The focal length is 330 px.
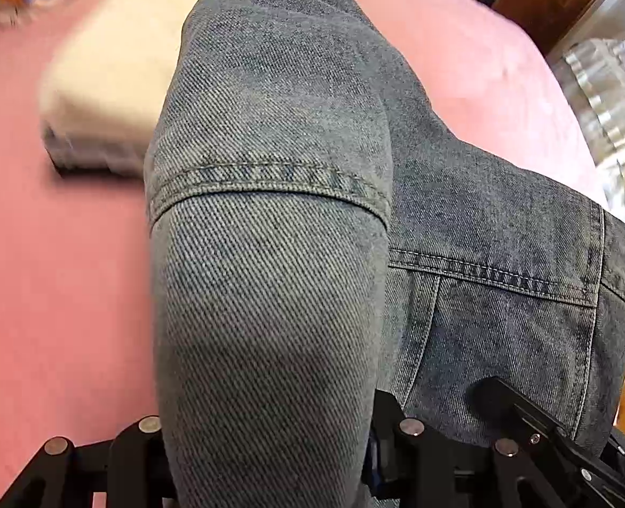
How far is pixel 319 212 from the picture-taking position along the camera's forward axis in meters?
0.07

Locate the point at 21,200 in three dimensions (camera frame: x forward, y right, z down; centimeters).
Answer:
(29.4, -36.7, -8.0)

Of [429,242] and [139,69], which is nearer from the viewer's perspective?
[429,242]

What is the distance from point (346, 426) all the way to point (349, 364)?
0.01 m

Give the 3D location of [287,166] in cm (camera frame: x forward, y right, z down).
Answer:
(7.0, -0.5, -1.9)

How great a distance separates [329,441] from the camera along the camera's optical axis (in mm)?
61

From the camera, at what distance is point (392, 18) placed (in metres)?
0.63

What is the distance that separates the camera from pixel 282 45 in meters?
0.09

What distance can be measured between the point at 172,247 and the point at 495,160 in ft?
0.68

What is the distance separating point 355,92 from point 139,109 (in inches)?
10.83

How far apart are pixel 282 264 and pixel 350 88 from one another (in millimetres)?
61

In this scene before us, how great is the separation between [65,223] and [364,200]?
37.2 centimetres

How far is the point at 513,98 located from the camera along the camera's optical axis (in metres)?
0.64

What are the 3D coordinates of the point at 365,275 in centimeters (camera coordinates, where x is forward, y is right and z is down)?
(7.4, 1.2, 0.5)

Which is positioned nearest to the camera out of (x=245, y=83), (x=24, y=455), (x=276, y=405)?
(x=276, y=405)

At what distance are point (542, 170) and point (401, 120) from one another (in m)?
0.59

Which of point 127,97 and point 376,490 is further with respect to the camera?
point 127,97

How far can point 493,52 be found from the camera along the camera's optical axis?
72.6cm

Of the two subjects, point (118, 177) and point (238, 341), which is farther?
point (118, 177)

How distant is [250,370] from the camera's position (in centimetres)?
5.8

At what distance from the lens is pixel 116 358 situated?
27.5 centimetres

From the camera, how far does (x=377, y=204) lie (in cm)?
8.0

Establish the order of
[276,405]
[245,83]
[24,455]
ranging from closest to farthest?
[276,405] → [245,83] → [24,455]
